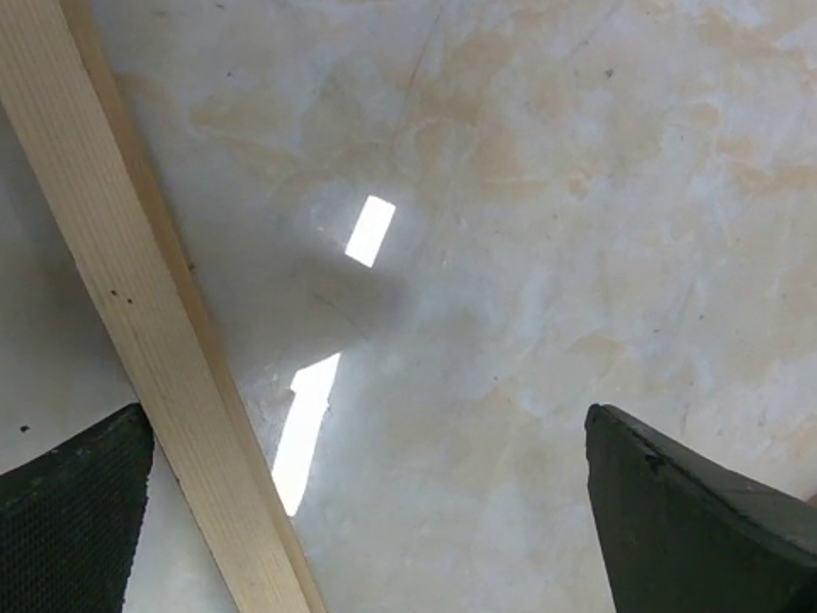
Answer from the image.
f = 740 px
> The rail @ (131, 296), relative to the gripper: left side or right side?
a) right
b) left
b
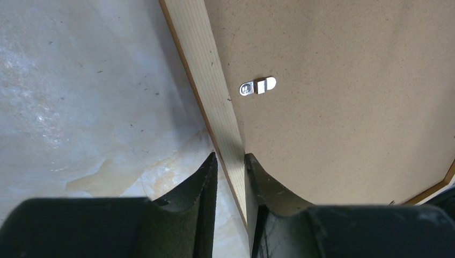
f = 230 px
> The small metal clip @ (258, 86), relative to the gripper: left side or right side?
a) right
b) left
a
